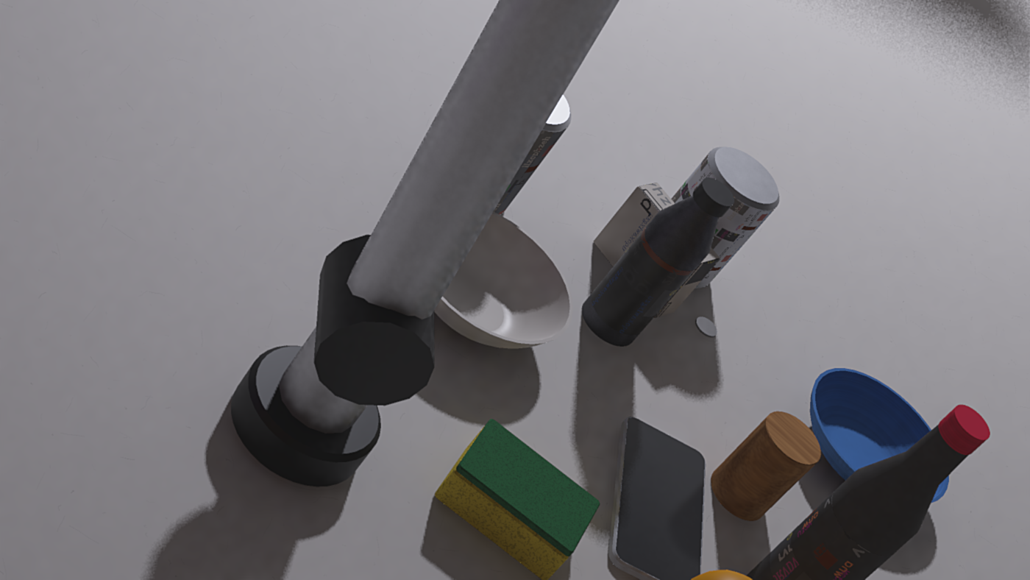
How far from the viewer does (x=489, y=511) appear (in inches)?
48.03

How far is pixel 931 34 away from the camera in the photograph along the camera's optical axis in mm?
2269

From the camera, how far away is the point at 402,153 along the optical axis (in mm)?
1487

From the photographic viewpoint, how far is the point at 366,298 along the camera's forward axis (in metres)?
1.098

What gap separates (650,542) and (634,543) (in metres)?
0.016

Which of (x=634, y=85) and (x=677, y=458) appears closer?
(x=677, y=458)

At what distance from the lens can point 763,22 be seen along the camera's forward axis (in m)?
2.029

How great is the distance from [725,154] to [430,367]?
0.513 metres

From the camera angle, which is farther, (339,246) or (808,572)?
(808,572)

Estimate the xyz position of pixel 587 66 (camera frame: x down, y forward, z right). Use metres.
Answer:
(-0.217, 1.749, 0.071)

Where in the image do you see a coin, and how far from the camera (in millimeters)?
(705, 327), 1548 millimeters

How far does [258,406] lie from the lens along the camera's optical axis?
1155 mm

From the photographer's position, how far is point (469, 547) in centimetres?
121.9

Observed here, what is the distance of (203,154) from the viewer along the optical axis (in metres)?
1.350

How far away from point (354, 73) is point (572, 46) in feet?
1.923

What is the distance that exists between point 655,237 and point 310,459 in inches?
14.90

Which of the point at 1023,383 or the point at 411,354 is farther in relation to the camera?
the point at 1023,383

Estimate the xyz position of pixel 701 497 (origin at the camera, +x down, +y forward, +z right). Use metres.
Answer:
(0.159, 1.375, 0.143)
